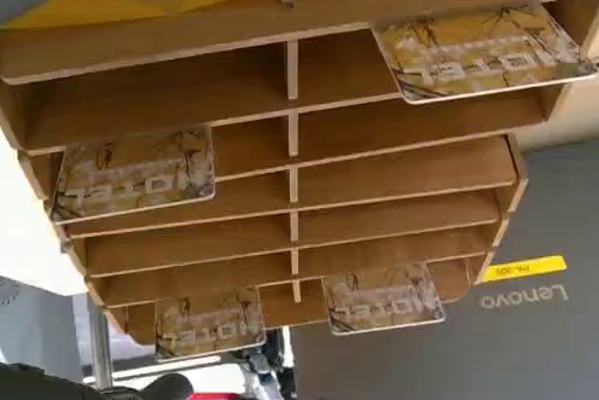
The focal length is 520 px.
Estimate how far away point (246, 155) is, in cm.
22.6
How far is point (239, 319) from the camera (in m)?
0.259
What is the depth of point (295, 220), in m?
0.251
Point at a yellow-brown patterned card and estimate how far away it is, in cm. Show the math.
Pixel: (195, 332)
Edge pixels: (156, 332), (262, 315)
Apparent size = √((262 - 156)² + (332 - 315)²) = 107 px
Real size ≈ 5.3 cm
Distance = focal length × real size / apparent size = 520 × 5.3 / 107 = 25.8 cm
